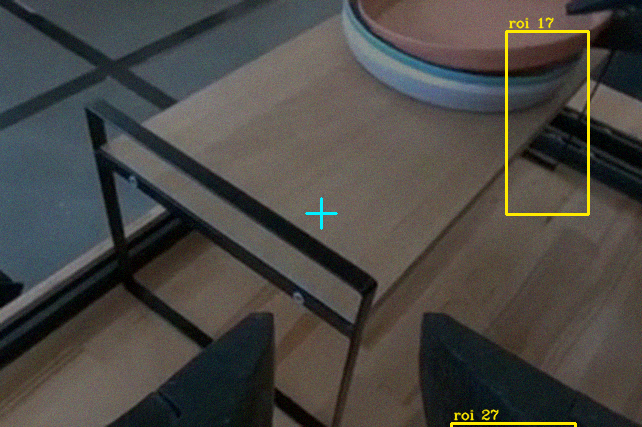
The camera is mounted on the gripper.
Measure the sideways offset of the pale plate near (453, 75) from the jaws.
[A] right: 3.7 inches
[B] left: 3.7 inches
A
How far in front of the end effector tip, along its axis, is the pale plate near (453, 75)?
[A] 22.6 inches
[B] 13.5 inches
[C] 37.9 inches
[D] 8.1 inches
B
